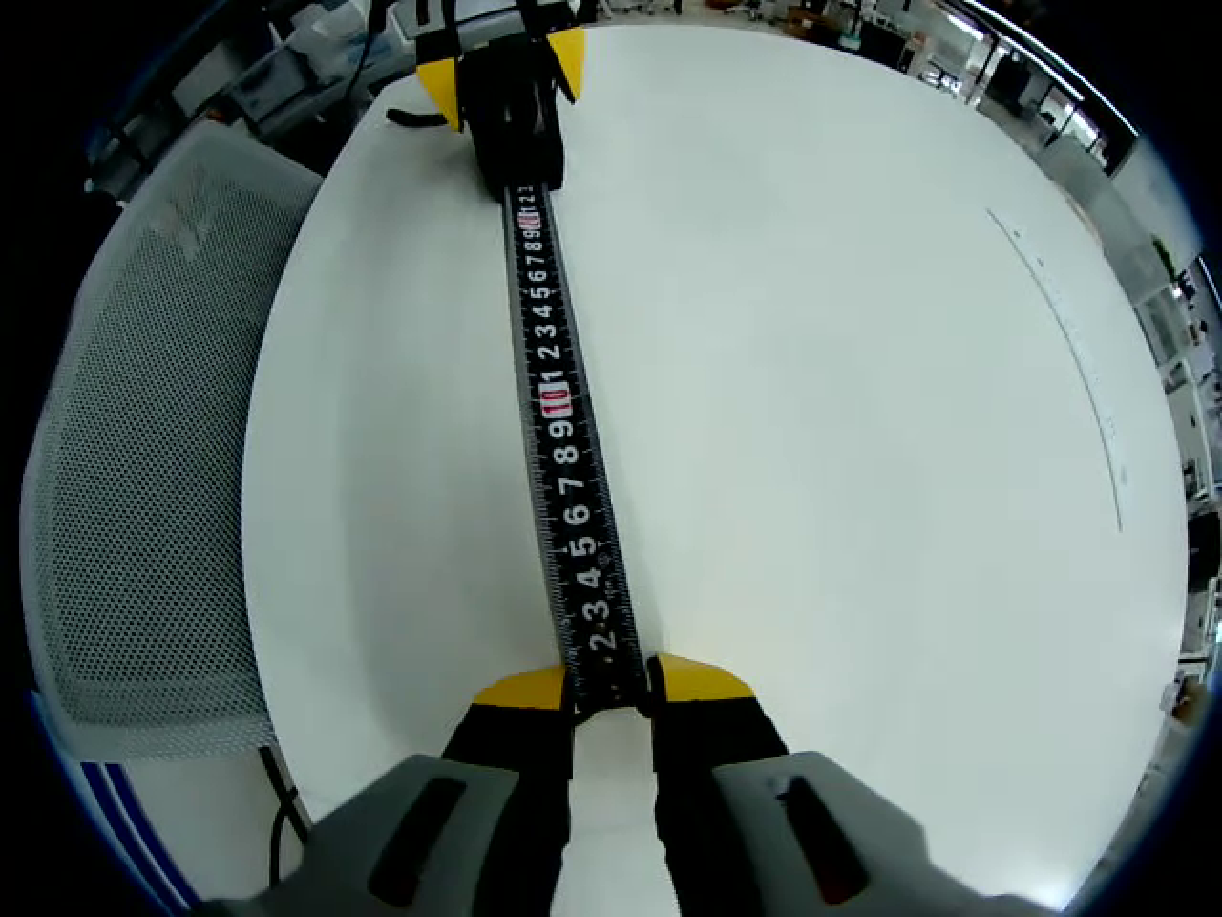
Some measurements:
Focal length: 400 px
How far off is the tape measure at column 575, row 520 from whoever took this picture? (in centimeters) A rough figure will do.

The distance between the lens and the tape measure at column 575, row 520 is 12 centimeters.

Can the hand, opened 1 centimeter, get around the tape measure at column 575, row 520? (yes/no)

No.

